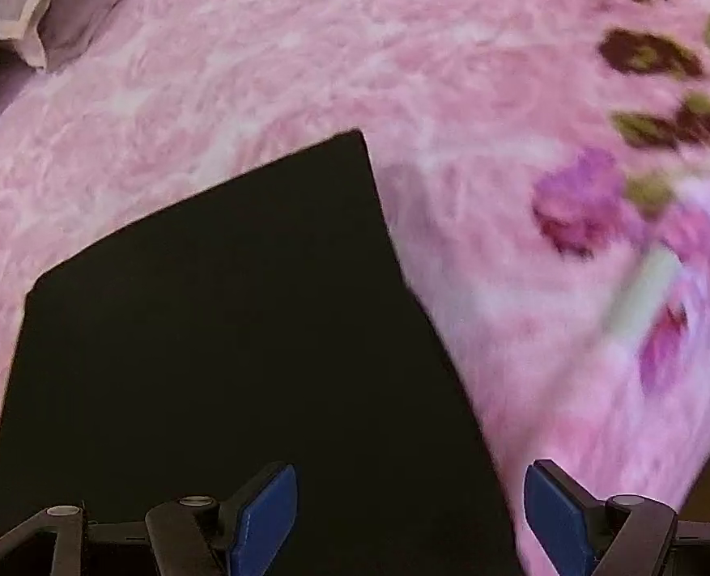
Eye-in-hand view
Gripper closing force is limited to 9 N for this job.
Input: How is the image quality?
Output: The image is soft and somewhat blurry, with little detail visible in the dark area.
Input: Camera-to-spot at pixel (359, 298) range? Answer in cm.
Output: 24.6 cm
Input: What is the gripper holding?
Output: Nothing visible
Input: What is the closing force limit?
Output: 9 N
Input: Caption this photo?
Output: An open gripper hovers over a black item lying on a pink floral blanket.
Input: The pink blanket at pixel (325, 35) further away than the black cloth at pixel (244, 383)? Answer yes or no.
Output: yes
Input: Distance of the spot at pixel (151, 265) from the lens? Answer in cm.
Output: 30.4 cm
